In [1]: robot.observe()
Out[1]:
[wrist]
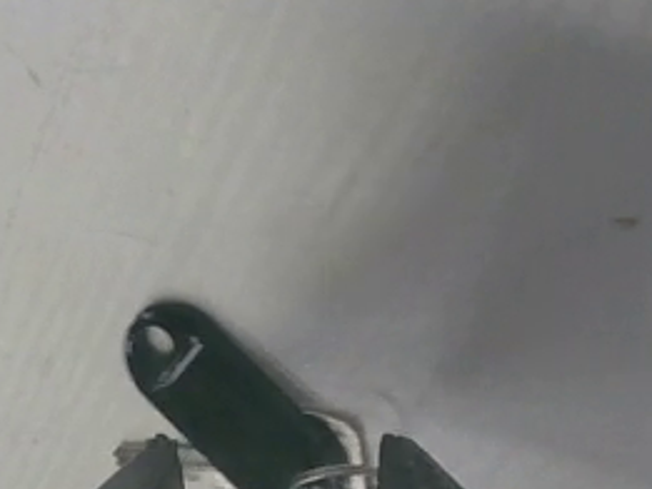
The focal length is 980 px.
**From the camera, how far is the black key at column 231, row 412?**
Roughly 17.0 cm from the viewpoint.

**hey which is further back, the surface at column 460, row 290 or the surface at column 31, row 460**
The more distant is the surface at column 31, row 460.

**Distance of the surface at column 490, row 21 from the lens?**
The camera is 13.7 cm from the surface at column 490, row 21.

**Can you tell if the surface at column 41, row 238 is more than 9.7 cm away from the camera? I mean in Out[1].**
Yes

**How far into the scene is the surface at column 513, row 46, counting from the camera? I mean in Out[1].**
It's 13.7 cm away.

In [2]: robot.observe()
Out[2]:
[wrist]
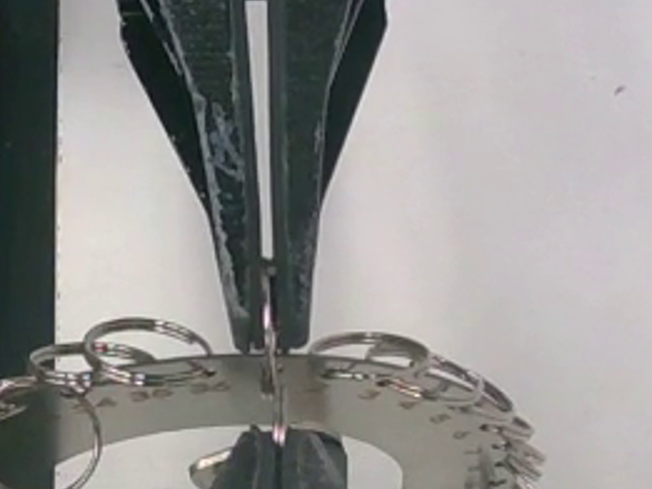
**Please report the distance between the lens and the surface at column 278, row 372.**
Around 17.0 cm.

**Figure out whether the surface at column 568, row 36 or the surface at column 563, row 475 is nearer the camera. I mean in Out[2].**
The surface at column 563, row 475 is in front.

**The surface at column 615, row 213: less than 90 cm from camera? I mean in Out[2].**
Yes

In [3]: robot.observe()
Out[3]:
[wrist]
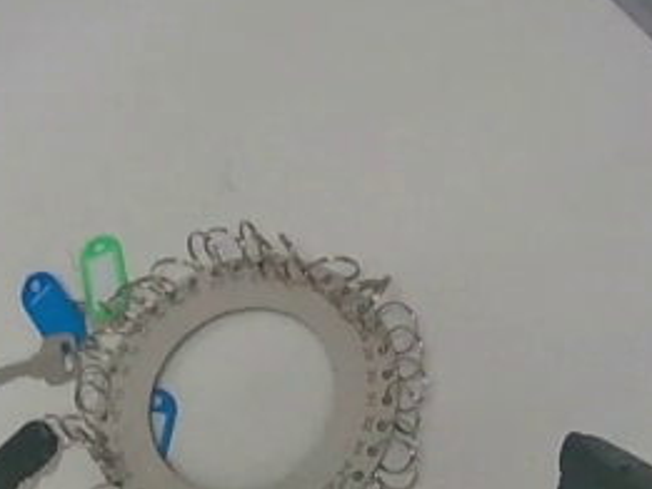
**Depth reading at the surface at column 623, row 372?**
The camera is 37.9 cm from the surface at column 623, row 372.

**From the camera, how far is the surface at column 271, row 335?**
It's roughly 43.3 cm from the lens.

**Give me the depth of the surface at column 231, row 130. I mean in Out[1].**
The camera is 15.7 cm from the surface at column 231, row 130.

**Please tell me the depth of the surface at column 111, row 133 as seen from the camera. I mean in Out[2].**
Estimated at 46.4 cm.

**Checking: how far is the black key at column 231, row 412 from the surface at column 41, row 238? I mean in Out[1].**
Somewhere around 4.8 cm.

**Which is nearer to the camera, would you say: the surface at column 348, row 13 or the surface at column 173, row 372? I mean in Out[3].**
It's the surface at column 173, row 372.

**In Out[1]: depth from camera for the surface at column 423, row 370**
Looks like 15.8 cm.

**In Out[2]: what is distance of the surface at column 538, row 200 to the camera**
The depth is 44.5 cm.

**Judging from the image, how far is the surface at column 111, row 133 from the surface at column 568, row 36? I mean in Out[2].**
They're about 23.2 cm apart.

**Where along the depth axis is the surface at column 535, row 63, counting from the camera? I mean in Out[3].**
I'd estimate 45.8 cm.

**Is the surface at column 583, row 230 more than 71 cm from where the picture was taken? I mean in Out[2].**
No

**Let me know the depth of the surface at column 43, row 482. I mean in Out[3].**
43.1 cm.

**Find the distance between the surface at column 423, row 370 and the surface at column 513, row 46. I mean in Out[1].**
approx 5.3 cm

